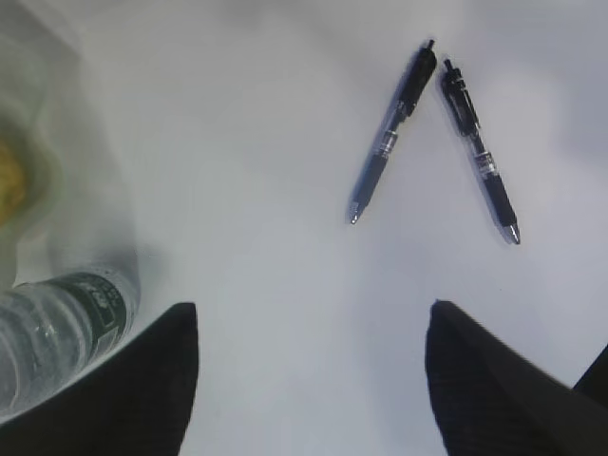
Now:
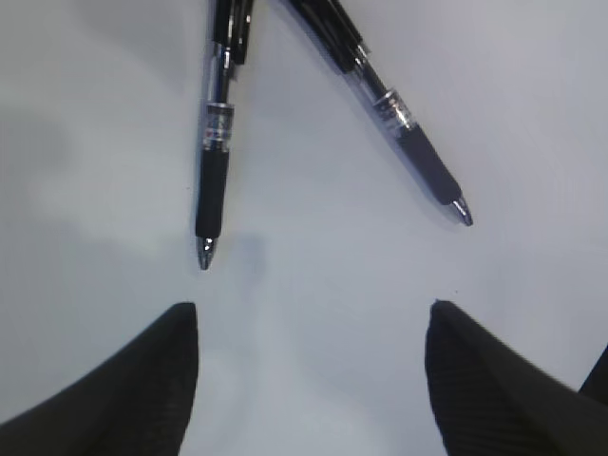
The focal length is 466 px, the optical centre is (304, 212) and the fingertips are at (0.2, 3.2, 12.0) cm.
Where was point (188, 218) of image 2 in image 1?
[350, 192]
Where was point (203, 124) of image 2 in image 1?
[379, 141]
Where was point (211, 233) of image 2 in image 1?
[363, 202]
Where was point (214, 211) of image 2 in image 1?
[368, 190]
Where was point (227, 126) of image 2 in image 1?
[392, 144]
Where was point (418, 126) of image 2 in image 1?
[498, 175]
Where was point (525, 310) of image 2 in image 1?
[542, 313]
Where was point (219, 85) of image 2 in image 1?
[394, 123]
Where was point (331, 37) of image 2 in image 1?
[461, 116]
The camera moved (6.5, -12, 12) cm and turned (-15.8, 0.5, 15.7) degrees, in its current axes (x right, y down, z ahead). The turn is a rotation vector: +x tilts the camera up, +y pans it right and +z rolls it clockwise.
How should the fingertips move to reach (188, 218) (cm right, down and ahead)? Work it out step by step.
Same point in image 1: (350, 192)
Lens distortion: small
Without the rotation = (350, 192) rotated by (15.8, -0.5, -15.7) degrees = (323, 48)
Parallax in y = 48 − 218 = -170 px
Pixels from centre = 48 − 212 = -164 px
Depth = (focal length × move down − pixels from centre × move ahead) ÷ parallax = (466 × (-12) − (-164) × 12) ÷ (-170) = (-5592 − (-1968)) ÷ (-170) = -3624 ÷ (-170) = 21.3 cm
Right of the camera = (x − centre x) × depth ÷ focal length = (188 − 304) × 21.3 ÷ 466 = -5.3 cm
Down from the camera = (y − centre y) × depth ÷ focal length = (218 − 212) × 21.3 ÷ 466 = 0.3 cm
Offset = (right, down, depth) − fingertips = (-5.3, 0.3, 21.3) − (0.2, 3.2, 12.0) = (-5.5, -2.9, 9.3) cm
Between the fingers? no
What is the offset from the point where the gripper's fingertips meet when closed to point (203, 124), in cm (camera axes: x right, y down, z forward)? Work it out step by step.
Same point in image 1: (379, 141)
Lens distortion: small
Without the rotation = (379, 141) rotated by (15.8, -0.5, -15.7) degrees = (339, -18)
Parallax in y = -18 − 124 = -142 px
Pixels from centre = -18 − 212 = -230 px
Depth = (focal length × move down − pixels from centre × move ahead) ÷ parallax = (466 × (-12) − (-230) × 12) ÷ (-142) = (-5592 − (-2760)) ÷ (-142) = -2832 ÷ (-142) = 19.9 cm
Right of the camera = (x − centre x) × depth ÷ focal length = (203 − 304) × 19.9 ÷ 466 = -4.3 cm
Down from the camera = (y − centre y) × depth ÷ focal length = (124 − 212) × 19.9 ÷ 466 = -3.8 cm
Offset = (right, down, depth) − fingertips = (-4.3, -3.8, 19.9) − (0.2, 3.2, 12.0) = (-4.5, -7.0, 7.9) cm
Between the fingers? no
